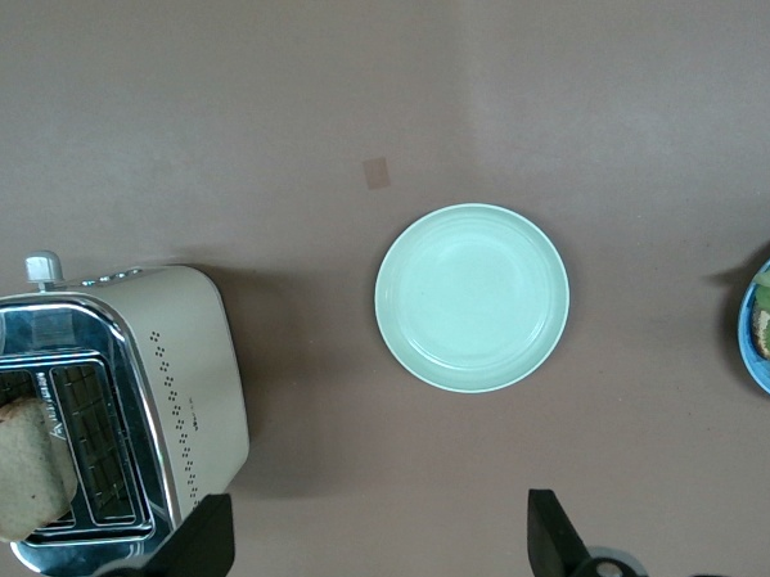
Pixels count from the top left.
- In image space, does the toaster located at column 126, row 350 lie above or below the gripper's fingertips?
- Above.
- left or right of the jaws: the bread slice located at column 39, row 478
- Left.
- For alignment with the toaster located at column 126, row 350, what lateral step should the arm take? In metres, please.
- 0.209 m left.
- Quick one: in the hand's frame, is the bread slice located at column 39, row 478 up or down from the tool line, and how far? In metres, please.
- 0.091 m down.
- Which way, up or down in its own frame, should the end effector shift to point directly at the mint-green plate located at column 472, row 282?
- Up.
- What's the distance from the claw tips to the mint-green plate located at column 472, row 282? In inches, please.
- 14.9 in.
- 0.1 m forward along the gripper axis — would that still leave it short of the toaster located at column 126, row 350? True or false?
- True.
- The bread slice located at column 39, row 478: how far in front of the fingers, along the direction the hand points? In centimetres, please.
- 22.5 cm.
